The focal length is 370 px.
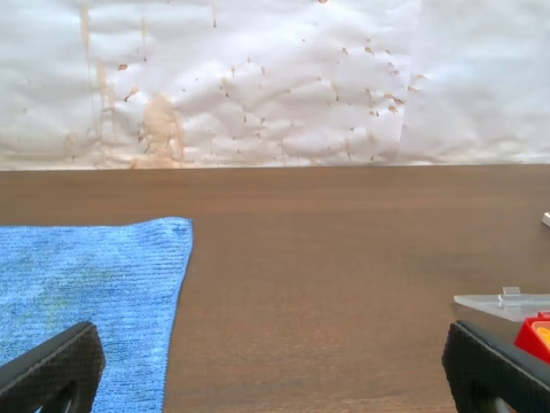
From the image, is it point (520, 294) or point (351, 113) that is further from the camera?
point (351, 113)

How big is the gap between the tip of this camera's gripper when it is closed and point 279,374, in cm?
21.0

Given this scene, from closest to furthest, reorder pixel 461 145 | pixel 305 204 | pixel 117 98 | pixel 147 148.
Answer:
pixel 305 204 < pixel 117 98 < pixel 147 148 < pixel 461 145

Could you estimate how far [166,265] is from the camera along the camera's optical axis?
0.387 m

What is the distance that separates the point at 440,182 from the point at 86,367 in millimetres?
588

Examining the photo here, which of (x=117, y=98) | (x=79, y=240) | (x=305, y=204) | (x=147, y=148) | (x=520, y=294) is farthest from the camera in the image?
(x=147, y=148)

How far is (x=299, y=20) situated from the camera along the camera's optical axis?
533mm

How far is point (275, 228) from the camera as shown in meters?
0.461

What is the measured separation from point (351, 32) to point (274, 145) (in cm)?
20.2

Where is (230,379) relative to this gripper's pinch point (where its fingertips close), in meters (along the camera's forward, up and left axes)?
(0.182, -0.094, 0.031)

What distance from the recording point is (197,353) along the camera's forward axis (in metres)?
0.297

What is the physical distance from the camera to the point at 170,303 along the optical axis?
339 mm

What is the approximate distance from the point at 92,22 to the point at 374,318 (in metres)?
0.525

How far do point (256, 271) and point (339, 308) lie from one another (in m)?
0.095

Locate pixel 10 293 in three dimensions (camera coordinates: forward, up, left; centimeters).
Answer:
(34.3, -8.3, 25.2)

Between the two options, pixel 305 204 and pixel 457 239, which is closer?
pixel 457 239

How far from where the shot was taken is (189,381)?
275 millimetres

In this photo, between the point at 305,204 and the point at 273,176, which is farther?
the point at 273,176

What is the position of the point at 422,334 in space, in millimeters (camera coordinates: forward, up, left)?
(323, -110, -127)

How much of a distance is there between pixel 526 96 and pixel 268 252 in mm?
517

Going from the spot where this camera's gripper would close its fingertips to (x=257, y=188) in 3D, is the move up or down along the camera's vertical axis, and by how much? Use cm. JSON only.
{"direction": "up", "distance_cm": 6.2}

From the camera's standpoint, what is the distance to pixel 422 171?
24.64 inches

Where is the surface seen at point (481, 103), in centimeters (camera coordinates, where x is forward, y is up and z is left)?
(61.4, 16.7, -33.8)

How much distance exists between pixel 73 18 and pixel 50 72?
8.5cm

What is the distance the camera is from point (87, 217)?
0.471 metres

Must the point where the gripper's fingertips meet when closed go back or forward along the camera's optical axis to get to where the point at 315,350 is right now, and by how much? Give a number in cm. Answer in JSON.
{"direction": "forward", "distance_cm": 20.9}

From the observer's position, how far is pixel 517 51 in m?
0.582
